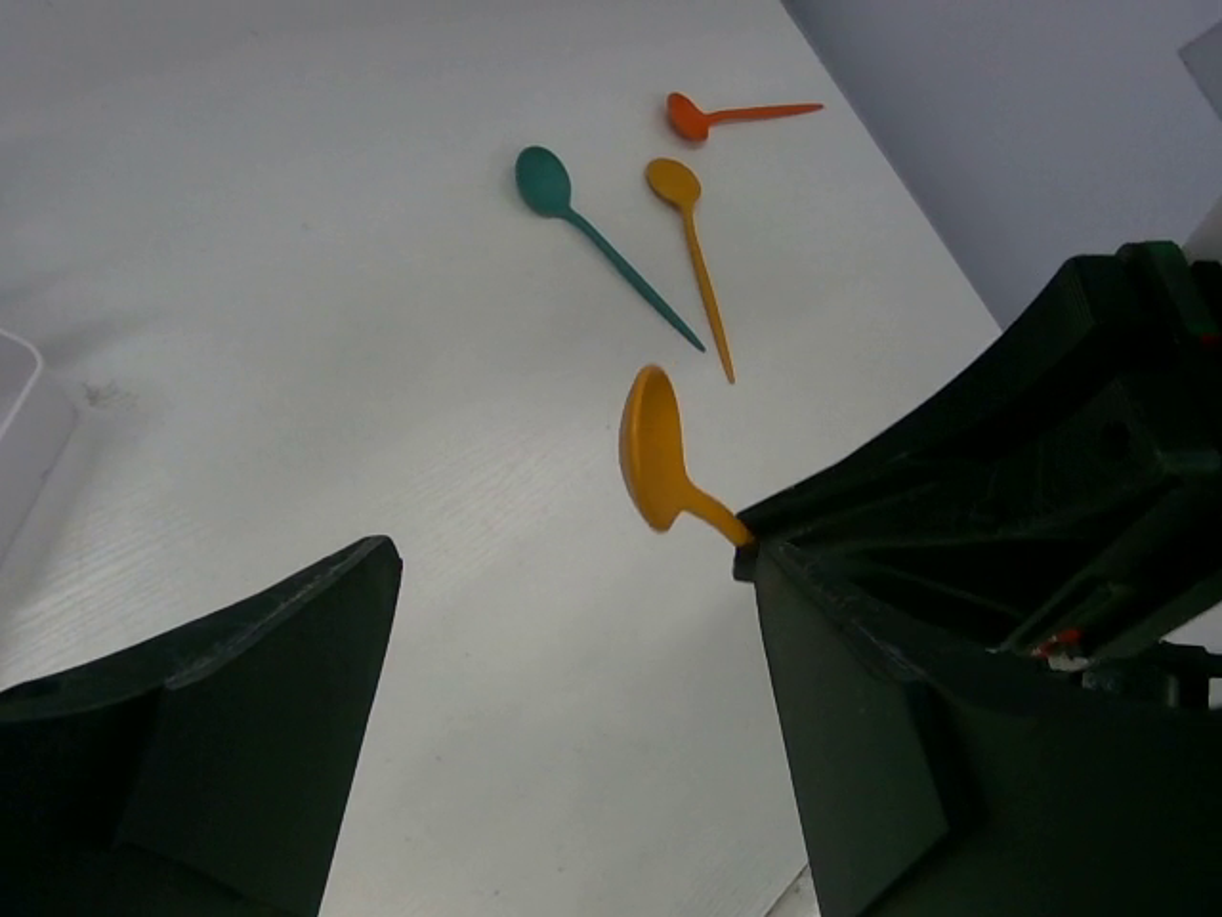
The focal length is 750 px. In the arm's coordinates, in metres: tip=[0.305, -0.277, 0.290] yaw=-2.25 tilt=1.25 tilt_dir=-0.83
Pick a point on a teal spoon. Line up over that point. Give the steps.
Teal spoon: at (545, 186)
Spot straight below the gripper: (374, 659)
Gap right in the image: about 0.072 m
Gap up in the image: about 0.297 m
Image right, in the arm's axes = (cos(yaw), sin(yaw)) = (cos(-2.25), sin(-2.25)) = (-0.628, -0.778)
Image up, in the arm's axes = (-sin(yaw), cos(yaw)) = (0.778, -0.628)
Move = gap right * image right + gap up * image up = 0.072 * (-0.628, -0.778) + 0.297 * (0.778, -0.628) = (0.186, -0.243) m
Target = tip + move = (0.305, -0.277) + (0.186, -0.243) = (0.491, -0.520) m
Length of the move = sqrt(0.186^2 + (-0.243)^2) = 0.306 m
Lined up before moving (within 0.02 m)? 0.306 >= 0.02, so no
